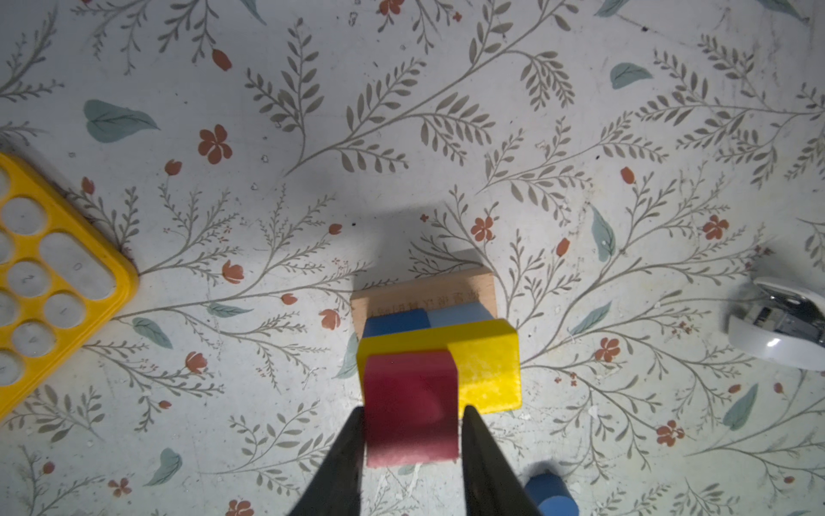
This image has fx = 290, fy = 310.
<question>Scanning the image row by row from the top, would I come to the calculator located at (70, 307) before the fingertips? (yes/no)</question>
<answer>yes</answer>
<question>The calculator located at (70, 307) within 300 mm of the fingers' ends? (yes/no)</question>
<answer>yes</answer>
